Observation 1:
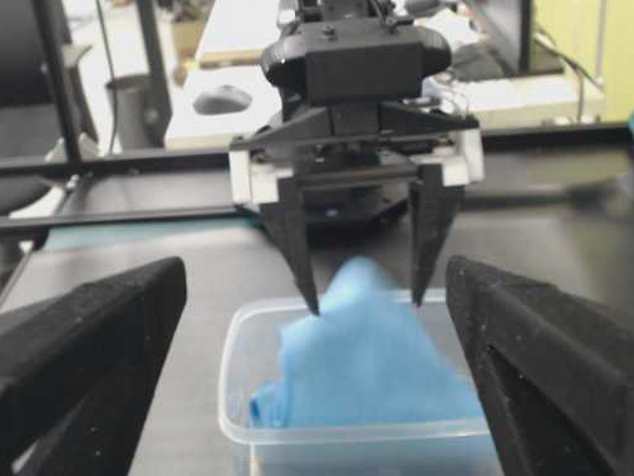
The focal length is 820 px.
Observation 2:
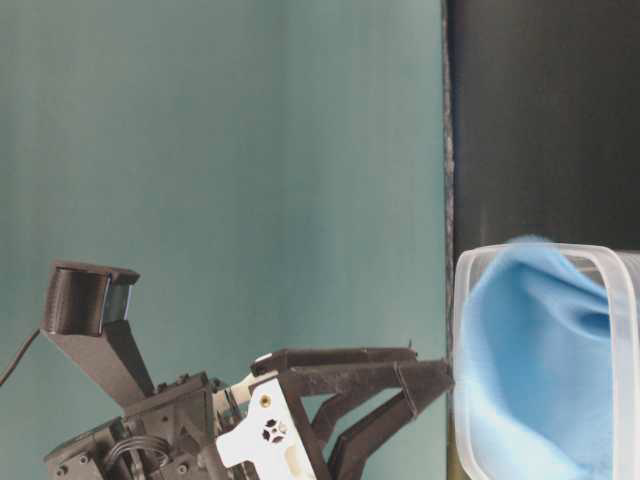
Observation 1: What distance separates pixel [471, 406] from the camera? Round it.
48 cm.
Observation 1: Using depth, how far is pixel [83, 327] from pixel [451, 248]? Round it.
65 cm.
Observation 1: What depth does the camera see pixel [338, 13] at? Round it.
47 cm.
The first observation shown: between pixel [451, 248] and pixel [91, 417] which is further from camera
Pixel [451, 248].
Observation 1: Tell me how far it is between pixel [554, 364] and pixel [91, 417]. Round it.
7 cm.
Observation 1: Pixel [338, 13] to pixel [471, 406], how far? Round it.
24 cm.
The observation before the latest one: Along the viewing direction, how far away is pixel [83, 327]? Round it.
11 cm.
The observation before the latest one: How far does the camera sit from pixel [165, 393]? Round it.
59 cm.
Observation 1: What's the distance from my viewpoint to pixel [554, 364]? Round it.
10 cm.
